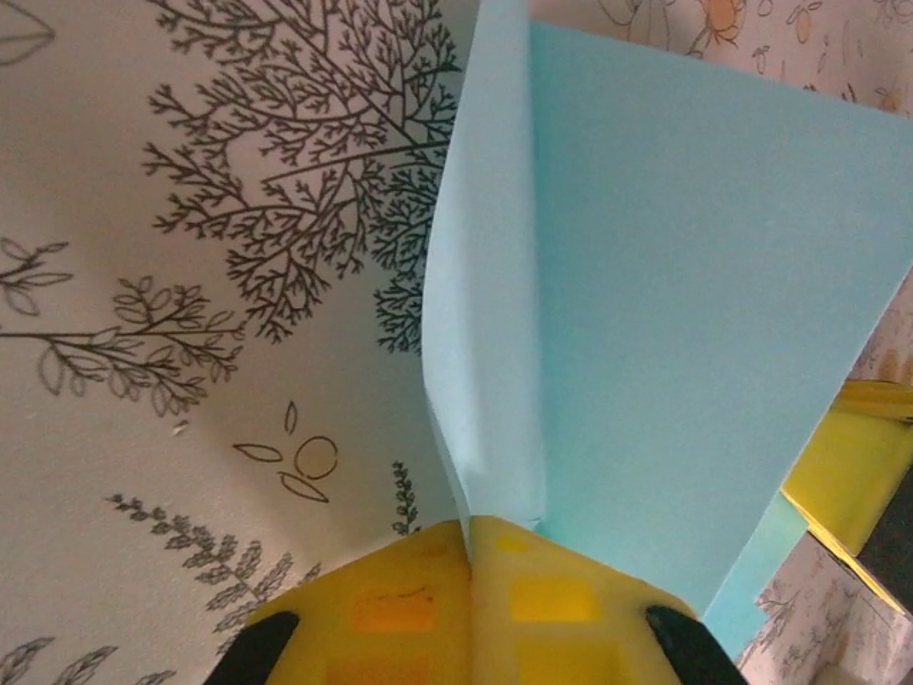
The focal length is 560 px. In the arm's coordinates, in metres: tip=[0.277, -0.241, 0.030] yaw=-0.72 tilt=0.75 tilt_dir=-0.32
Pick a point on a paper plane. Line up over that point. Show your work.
Paper plane: pixel (671, 328)
Spot straight below the gripper: (420, 515)
Offset right in the picture: about 0.028 m
Offset up in the picture: about 0.036 m
Picture right, in the arm's axes = (cos(yaw), sin(yaw)) = (cos(-0.72), sin(-0.72)) = (0.752, -0.659)
Picture up, in the arm's axes = (-sin(yaw), cos(yaw)) = (0.659, 0.752)
Move = offset right * picture right + offset up * picture up = 0.028 * (0.752, -0.659) + 0.036 * (0.659, 0.752) = (0.045, 0.009) m
Goal = tip + move = (0.277, -0.241) + (0.045, 0.009) = (0.322, -0.232) m
Length of the move = sqrt(0.045^2 + 0.009^2) = 0.046 m
Lined up to begin with (within 0.02 m)? 0.046 >= 0.02, so no
